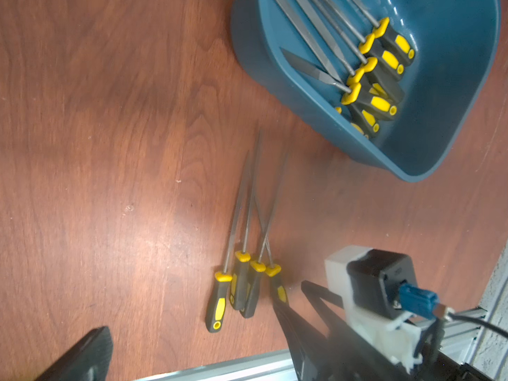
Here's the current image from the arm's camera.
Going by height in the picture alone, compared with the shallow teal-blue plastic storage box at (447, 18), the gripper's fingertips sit lower.
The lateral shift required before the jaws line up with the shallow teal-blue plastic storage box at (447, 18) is 0.218 m right.
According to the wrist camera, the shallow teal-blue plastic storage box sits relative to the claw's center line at 0.131 m up.
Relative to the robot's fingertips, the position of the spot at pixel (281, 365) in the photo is lower.
